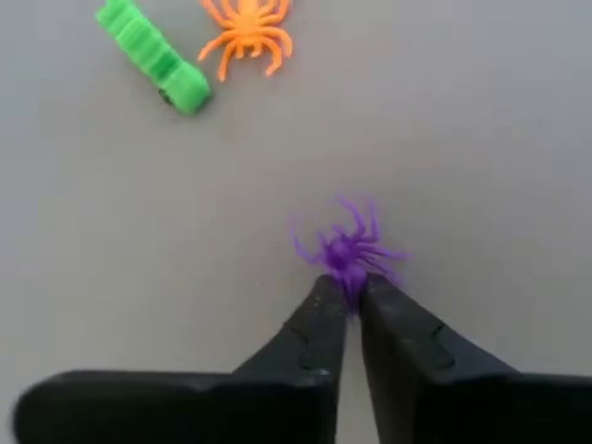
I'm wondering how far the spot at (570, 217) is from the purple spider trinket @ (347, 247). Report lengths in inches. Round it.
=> 2 in
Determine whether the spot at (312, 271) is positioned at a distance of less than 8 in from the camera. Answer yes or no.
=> yes
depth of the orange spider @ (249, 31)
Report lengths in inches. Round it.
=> 4 in
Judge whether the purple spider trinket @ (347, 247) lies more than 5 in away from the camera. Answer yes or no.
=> no
